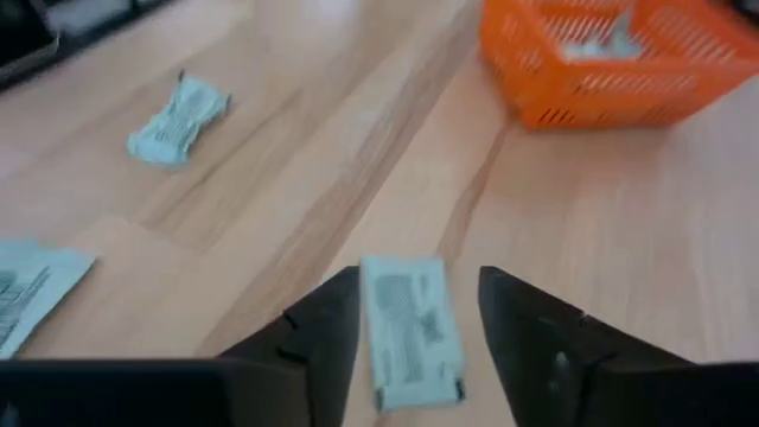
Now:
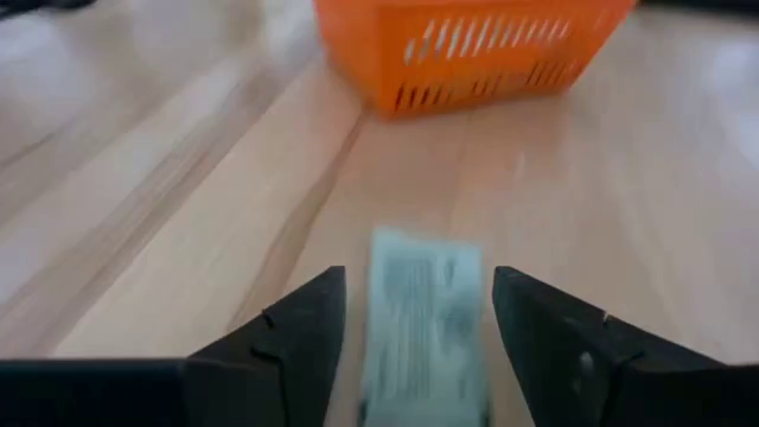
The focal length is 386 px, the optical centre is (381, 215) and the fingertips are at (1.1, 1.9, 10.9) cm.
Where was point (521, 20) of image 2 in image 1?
[652, 79]
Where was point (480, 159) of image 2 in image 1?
[594, 179]
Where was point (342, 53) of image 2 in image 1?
[498, 61]
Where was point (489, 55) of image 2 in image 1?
[619, 97]
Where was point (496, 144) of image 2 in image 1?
[607, 168]
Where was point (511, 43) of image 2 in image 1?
[636, 92]
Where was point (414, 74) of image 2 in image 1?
[561, 103]
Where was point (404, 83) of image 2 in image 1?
[551, 108]
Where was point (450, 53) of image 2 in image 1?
[592, 94]
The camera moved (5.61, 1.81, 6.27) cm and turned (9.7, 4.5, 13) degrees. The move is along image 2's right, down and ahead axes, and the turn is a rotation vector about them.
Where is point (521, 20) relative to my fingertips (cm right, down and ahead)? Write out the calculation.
Same point in image 1: (652, 79)
Lens distortion: small
Corrected for the turn = (652, 79) rotated by (-9.7, -4.5, -13) degrees = (570, 105)
Parallax in y = 105 - 20 = 85 px
Pixels from centre = 105 - 215 = -110 px
Depth = (focal length * move down - pixels from centre * move ahead) / parallax = (386 * 1.81 - (-110) * 6.27) / 85 = (698.66 - (-689.7)) / 85 = 1388.36 / 85 = 16.3 cm
Right of the camera = (x - centre x) * depth / focal length = (521 - 381) * 16.3 / 386 = 5.9 cm
Down from the camera = (y - centre y) * depth / focal length = (20 - 215) * 16.3 / 386 = -8.2 cm
From the fingertips = (right, down, depth) - fingertips = (5.9, -8.2, 16.3) - (1.1, 1.9, 10.9) = (4.8, -10.1, 5.4) cm
Would closing now pinch that exact spot? no
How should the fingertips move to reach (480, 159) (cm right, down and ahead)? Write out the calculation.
Same point in image 1: (594, 179)
Lens distortion: small
Corrected for the turn = (594, 179) rotated by (-9.7, -4.5, -13) degrees = (549, 203)
Parallax in x = 549 - 480 = 69 px
Pixels from centre = 549 - 381 = 168 px
Depth = (focal length * move right - pixels from centre * move ahead) / parallax = (386 * 5.61 - 168 * 6.27) / 69 = (2165.46 - 1053.36) / 69 = 1112.1 / 69 = 16.1 cm
Right of the camera = (x - centre x) * depth / focal length = (480 - 381) * 16.1 / 386 = 4.1 cm
Down from the camera = (y - centre y) * depth / focal length = (159 - 215) * 16.1 / 386 = -2.3 cm
From the fingertips = (right, down, depth) - fingertips = (4.1, -2.3, 16.1) - (1.1, 1.9, 10.9) = (3.0, -4.2, 5.2) cm
Would closing now pinch that exact spot? no
